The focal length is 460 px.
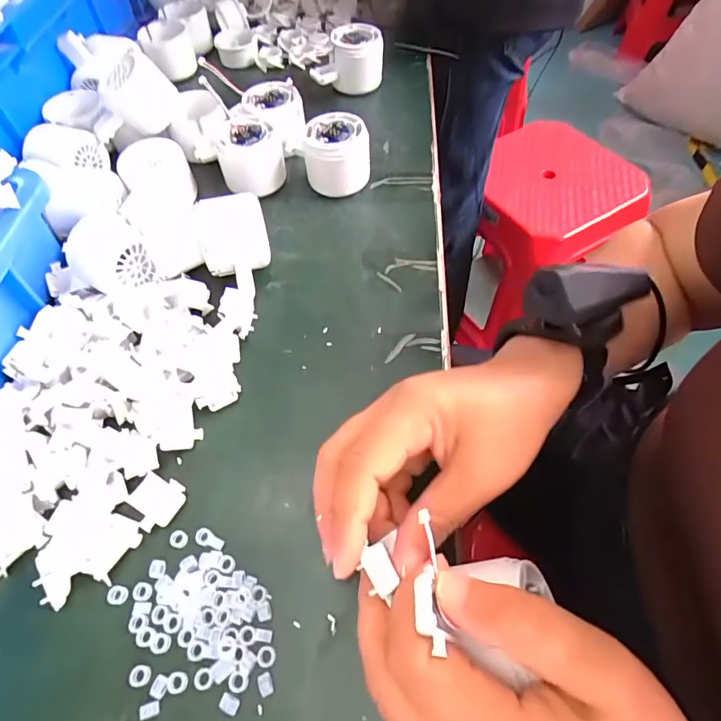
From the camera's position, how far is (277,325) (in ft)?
1.134

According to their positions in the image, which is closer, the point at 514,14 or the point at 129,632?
the point at 129,632

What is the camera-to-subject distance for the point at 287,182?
432 millimetres

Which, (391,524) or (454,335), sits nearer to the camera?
(391,524)

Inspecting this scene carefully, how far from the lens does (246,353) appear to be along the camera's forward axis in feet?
1.093

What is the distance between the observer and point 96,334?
0.322 metres

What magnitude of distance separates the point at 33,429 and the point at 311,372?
7.10 inches

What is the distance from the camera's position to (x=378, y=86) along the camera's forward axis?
0.519 m

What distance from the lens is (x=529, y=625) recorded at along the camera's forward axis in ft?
0.555

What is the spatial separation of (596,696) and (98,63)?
623 millimetres

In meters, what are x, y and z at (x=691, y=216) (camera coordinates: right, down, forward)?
(0.226, -0.099, 0.317)

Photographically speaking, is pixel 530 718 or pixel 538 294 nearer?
pixel 530 718

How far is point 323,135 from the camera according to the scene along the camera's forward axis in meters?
0.386

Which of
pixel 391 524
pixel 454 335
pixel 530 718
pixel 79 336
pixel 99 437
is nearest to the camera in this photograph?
pixel 530 718

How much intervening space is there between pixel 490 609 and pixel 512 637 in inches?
0.41

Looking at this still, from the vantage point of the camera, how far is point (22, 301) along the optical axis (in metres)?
0.318

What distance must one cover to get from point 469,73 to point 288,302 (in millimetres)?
476

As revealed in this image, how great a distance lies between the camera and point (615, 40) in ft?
7.120

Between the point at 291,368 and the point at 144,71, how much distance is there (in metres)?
0.306

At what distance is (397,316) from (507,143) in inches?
29.29

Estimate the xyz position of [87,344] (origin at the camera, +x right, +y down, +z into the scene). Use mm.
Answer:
(-194, -12, 320)

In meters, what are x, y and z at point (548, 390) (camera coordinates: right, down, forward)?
(0.097, 0.015, 0.243)

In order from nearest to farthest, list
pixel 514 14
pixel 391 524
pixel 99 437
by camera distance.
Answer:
pixel 391 524 → pixel 99 437 → pixel 514 14
